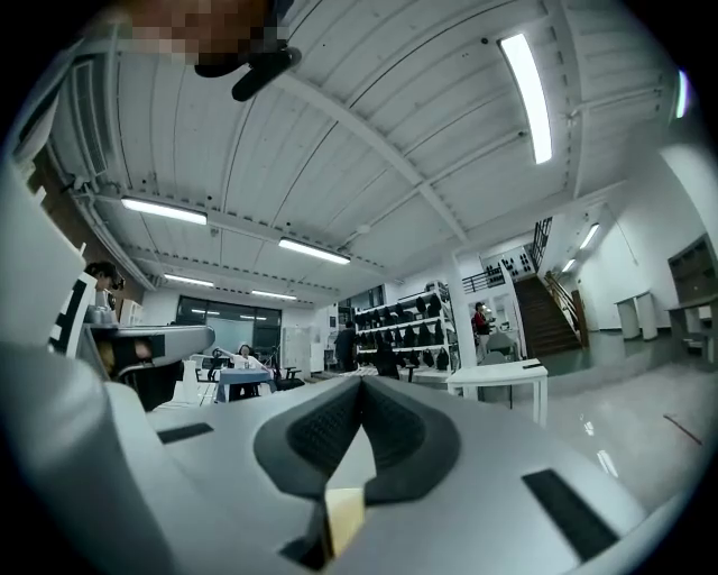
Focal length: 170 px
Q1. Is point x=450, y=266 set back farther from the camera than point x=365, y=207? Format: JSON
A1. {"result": true}

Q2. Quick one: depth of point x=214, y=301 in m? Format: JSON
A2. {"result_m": 3.82}

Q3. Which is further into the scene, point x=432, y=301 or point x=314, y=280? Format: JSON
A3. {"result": "point x=314, y=280"}

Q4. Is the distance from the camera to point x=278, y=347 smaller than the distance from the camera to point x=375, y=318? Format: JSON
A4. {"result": false}

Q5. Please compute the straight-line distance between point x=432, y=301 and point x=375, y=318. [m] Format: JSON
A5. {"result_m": 1.22}

